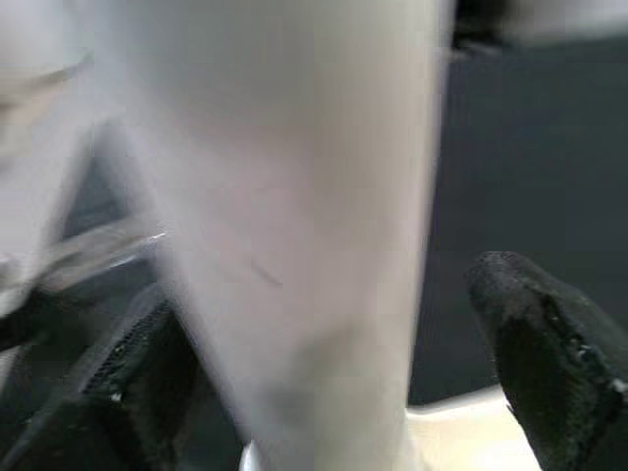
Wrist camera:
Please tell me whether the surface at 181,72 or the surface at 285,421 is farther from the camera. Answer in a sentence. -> Of the surface at 181,72 and the surface at 285,421, the one farther from the camera is the surface at 285,421.
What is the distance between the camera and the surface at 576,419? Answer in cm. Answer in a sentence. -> Seen from the camera, the surface at 576,419 lies at a depth of 6.2 centimeters.
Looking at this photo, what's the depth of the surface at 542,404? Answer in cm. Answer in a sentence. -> The surface at 542,404 appears at a camera distance of 6.9 centimeters.
